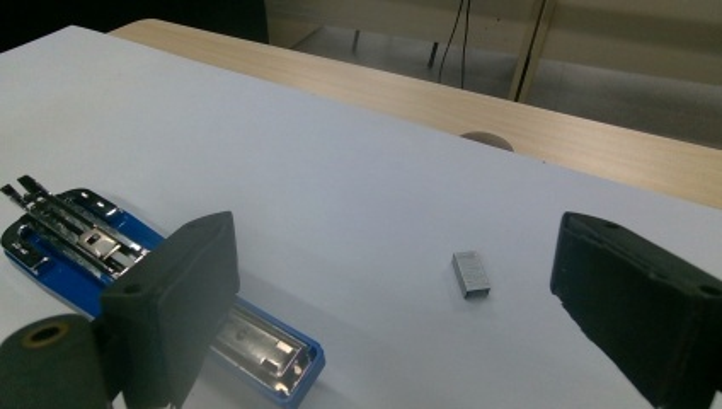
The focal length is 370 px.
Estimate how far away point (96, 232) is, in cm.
19.2
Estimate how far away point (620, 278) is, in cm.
7.3
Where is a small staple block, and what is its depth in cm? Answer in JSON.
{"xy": [472, 276], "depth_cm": 19.2}
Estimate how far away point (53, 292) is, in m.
0.196
